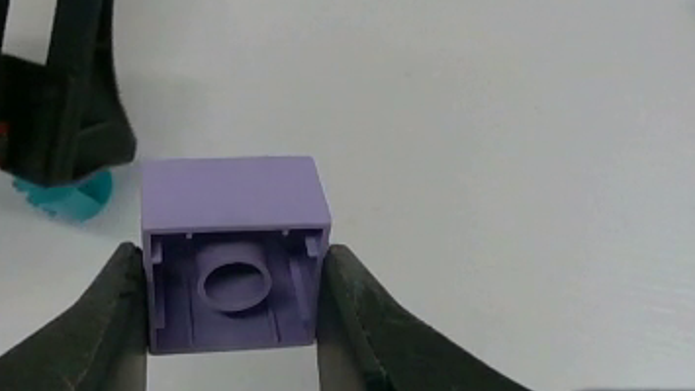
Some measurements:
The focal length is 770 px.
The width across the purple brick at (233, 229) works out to 32 millimetres.
